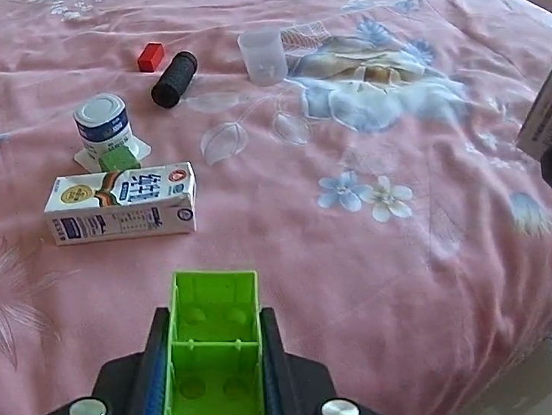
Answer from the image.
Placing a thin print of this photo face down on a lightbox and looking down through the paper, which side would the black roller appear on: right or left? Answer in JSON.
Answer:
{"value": "right"}
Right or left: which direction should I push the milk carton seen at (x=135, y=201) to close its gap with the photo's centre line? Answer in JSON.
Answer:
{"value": "right"}
